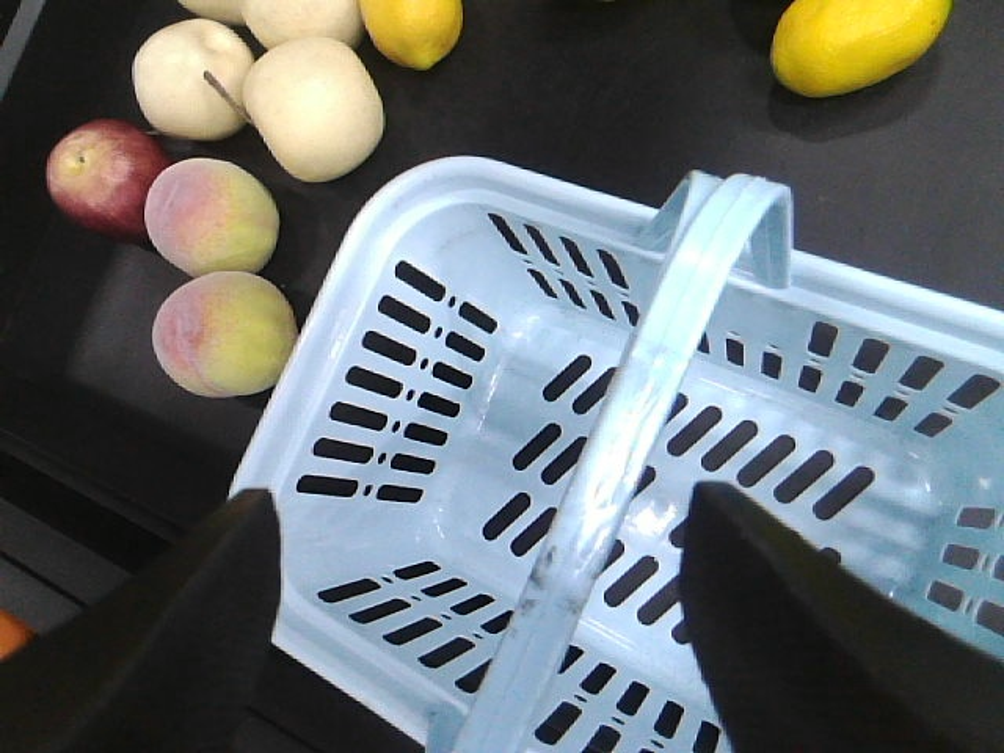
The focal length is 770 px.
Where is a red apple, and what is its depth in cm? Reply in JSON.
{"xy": [102, 165], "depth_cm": 48.9}
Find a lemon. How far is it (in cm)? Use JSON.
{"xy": [835, 46], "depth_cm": 37.1}
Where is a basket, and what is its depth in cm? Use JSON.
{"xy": [531, 353], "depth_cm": 43.0}
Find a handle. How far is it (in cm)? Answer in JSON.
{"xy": [712, 218], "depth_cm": 16.9}
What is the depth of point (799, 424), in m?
0.38
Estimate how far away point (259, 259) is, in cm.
48.8
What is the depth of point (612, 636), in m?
0.39
